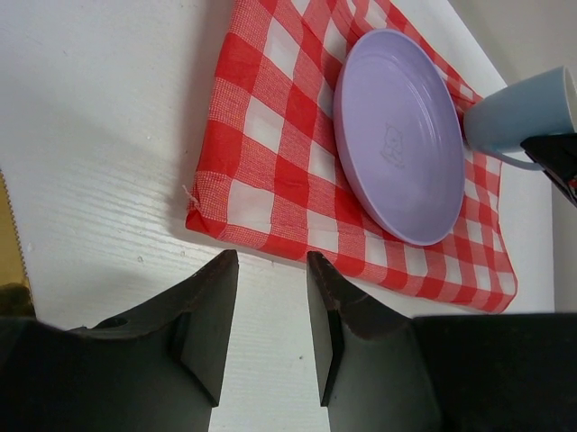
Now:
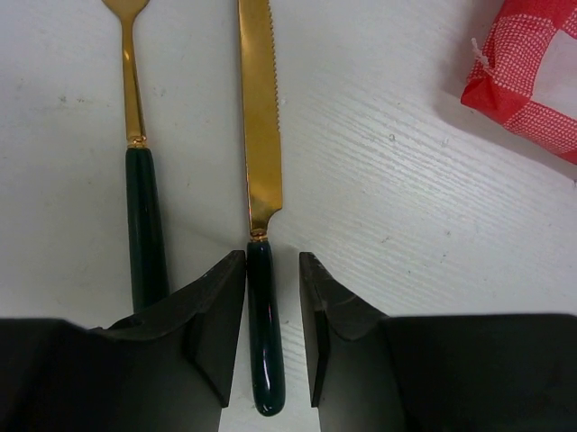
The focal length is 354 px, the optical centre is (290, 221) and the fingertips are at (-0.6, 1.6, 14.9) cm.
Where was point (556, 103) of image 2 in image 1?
[244, 222]
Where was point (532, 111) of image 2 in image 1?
[231, 229]
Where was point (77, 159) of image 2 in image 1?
out of view
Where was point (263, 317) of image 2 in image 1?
out of view
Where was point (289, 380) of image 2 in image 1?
out of view
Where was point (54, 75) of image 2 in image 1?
out of view
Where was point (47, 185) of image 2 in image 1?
out of view
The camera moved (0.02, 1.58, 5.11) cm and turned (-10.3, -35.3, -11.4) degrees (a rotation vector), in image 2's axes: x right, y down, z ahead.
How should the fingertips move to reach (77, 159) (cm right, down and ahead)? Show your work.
In image 1: out of view, so can't triangulate
Depth ≈ 14.4 cm
Right of the camera = (x - centre x) · depth / focal length = (77 - 290) · 14.4 / 354 = -8.7 cm
Down from the camera = (y - centre y) · depth / focal length = (159 - 221) · 14.4 / 354 = -2.5 cm
Offset = (right, down, depth) - fingertips = (-8.7, -2.5, 14.4) - (-0.6, 1.6, 14.9) = (-8.1, -4.1, -0.5) cm
Is that point where the fingertips would close? no
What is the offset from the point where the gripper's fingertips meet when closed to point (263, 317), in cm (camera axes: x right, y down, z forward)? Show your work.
In image 1: out of view, so can't triangulate
Depth ≈ 15.1 cm
Right of the camera = (x - centre x) · depth / focal length = (263 - 290) · 15.1 / 354 = -1.2 cm
Down from the camera = (y - centre y) · depth / focal length = (317 - 221) · 15.1 / 354 = 4.1 cm
Offset = (right, down, depth) - fingertips = (-1.2, 4.1, 15.1) - (-0.6, 1.6, 14.9) = (-0.6, 2.5, 0.2) cm
Is that point where the fingertips would close? maybe
